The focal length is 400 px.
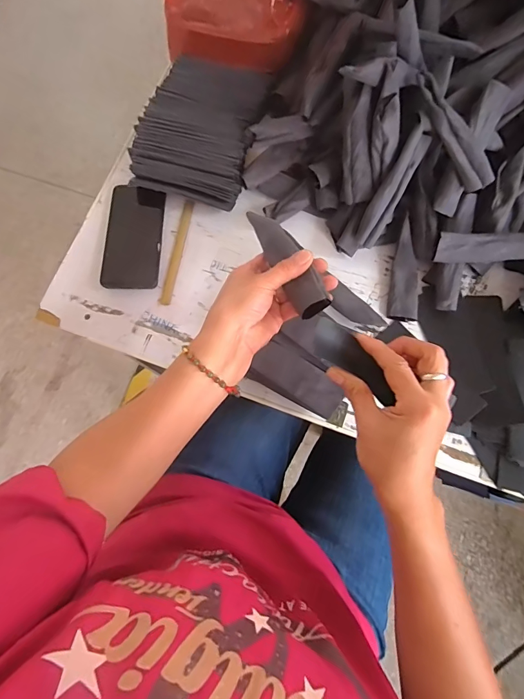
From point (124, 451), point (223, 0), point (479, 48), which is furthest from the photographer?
point (223, 0)

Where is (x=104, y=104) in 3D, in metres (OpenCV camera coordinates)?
(-0.759, -1.181, 1.881)

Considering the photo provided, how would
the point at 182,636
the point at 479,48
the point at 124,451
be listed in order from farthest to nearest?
the point at 479,48, the point at 124,451, the point at 182,636

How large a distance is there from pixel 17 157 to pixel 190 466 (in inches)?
70.30

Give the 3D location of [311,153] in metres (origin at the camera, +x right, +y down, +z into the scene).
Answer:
(0.072, -0.284, 0.564)

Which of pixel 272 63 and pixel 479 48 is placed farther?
pixel 272 63

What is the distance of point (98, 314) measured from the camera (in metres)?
0.561

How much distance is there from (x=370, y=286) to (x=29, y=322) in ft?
4.119

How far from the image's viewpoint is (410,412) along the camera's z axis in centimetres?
31.0

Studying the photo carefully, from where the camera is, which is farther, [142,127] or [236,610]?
[142,127]

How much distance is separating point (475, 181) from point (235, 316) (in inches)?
13.63

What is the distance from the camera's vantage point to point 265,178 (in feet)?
1.876

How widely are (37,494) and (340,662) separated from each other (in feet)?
0.867

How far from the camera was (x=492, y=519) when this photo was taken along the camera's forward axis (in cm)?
120.1

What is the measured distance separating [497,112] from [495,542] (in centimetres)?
119.6

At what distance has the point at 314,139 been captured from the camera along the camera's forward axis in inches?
21.91

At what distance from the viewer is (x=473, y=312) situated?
54.8 centimetres

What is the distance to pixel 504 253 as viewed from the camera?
0.493 meters

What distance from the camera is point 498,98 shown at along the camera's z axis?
0.452m

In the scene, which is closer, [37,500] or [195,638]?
[195,638]

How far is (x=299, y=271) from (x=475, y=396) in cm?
29.2

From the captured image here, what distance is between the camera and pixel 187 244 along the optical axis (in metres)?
0.582

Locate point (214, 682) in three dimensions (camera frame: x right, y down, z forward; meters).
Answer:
(-0.027, 0.189, 0.242)
